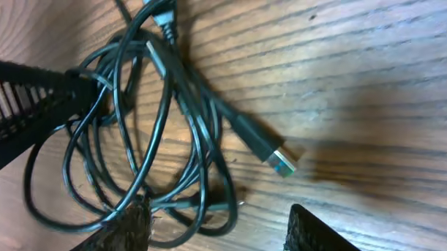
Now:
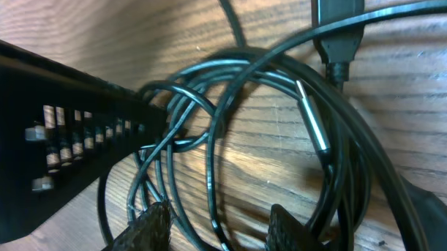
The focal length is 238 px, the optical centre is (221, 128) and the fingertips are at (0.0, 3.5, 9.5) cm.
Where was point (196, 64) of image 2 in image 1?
[98, 51]
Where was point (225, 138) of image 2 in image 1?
[134, 113]
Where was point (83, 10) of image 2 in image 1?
[19, 33]
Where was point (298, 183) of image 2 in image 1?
[181, 132]
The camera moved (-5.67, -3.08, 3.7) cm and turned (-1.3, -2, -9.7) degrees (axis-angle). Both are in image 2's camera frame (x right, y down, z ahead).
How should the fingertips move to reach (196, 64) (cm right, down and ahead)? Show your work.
Match in image 1: (98, 51)
Lens distortion: small
Corrected for the turn = (98, 51) rotated by (1.3, 2, 9.7) degrees = (122, 27)
Shift in x = 122 - 196 = -74 px
Pixels from centre = 122 - 221 = -99 px
Depth = (focal length * move right - pixels from centre * move ahead) / shift = (238 * (-5.67) - (-99) * 3.7) / (-74) = (-1349.46 - (-366.3)) / (-74) = -983.16 / (-74) = 13.3 cm
Right of the camera = (x - centre x) * depth / focal length = (196 - 221) * 13.3 / 238 = -1.4 cm
Down from the camera = (y - centre y) * depth / focal length = (64 - 128) * 13.3 / 238 = -3.6 cm
Offset = (right, down, depth) - fingertips = (-1.4, -3.6, 13.3) - (0.0, 3.5, 9.5) = (-1.4, -7.1, 3.8) cm
Between the fingers? no
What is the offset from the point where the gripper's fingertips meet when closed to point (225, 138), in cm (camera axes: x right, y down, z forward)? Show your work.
Match in image 1: (134, 113)
Lens distortion: small
Corrected for the turn = (134, 113) rotated by (1.3, 2, 9.7) degrees = (147, 94)
Shift in x = 147 - 225 = -78 px
Pixels from centre = 147 - 221 = -74 px
Depth = (focal length * move right - pixels from centre * move ahead) / shift = (238 * (-5.67) - (-74) * 3.7) / (-78) = (-1349.46 - (-273.8)) / (-78) = -1075.66 / (-78) = 13.8 cm
Right of the camera = (x - centre x) * depth / focal length = (225 - 221) * 13.8 / 238 = 0.2 cm
Down from the camera = (y - centre y) * depth / focal length = (138 - 128) * 13.8 / 238 = 0.6 cm
Offset = (right, down, depth) - fingertips = (0.2, 0.6, 13.8) - (0.0, 3.5, 9.5) = (0.2, -2.9, 4.3) cm
Between the fingers? no
